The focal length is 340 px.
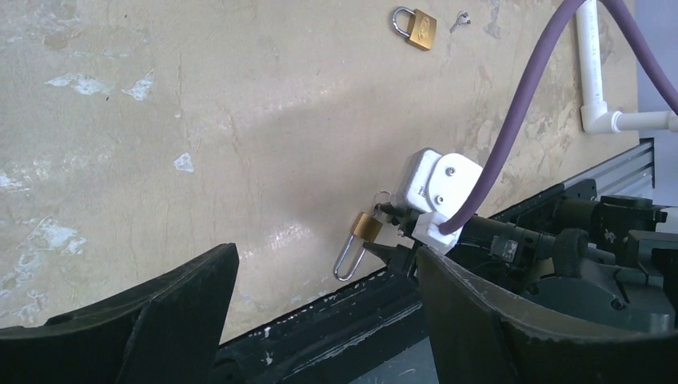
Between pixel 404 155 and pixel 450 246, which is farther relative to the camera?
pixel 404 155

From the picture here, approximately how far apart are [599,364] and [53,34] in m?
0.362

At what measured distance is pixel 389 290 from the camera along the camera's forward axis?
0.417 metres

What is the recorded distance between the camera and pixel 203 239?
32.2 centimetres

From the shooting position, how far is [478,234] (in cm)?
26.2

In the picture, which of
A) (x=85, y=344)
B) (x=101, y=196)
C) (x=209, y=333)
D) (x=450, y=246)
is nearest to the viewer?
(x=85, y=344)

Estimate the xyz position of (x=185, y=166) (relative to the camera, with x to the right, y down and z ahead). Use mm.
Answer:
(-144, -25, 308)

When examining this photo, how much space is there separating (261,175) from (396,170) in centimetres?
16.0

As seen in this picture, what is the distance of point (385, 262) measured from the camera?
12.38 inches

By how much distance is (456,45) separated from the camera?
0.429m

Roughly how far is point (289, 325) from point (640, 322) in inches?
11.54

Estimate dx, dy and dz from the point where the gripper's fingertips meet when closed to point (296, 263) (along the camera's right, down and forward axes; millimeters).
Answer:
(-43, 49, 217)

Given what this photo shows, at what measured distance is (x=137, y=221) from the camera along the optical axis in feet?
0.971

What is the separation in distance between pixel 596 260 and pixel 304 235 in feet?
0.831

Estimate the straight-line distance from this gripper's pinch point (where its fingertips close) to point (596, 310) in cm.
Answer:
15.3

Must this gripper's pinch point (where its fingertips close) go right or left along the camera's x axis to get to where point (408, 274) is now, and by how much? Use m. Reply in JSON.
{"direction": "right", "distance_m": 0.056}

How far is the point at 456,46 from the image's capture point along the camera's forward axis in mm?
430

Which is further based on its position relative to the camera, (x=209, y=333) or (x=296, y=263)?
(x=296, y=263)

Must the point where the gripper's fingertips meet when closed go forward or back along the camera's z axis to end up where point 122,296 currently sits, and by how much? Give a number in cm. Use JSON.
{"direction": "back", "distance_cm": 5.9}

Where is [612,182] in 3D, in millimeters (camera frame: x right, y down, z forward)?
(483, -23, 611)

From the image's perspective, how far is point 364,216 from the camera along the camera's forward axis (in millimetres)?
387

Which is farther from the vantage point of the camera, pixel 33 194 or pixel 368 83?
pixel 368 83

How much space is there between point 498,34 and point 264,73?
12.91 inches

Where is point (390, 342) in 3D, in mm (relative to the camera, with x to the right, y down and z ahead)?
(57, 180, 420)

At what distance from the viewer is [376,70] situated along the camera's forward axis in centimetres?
38.3

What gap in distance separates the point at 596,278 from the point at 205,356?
0.203 metres

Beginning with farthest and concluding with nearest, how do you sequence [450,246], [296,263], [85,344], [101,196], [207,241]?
1. [296,263]
2. [207,241]
3. [101,196]
4. [450,246]
5. [85,344]
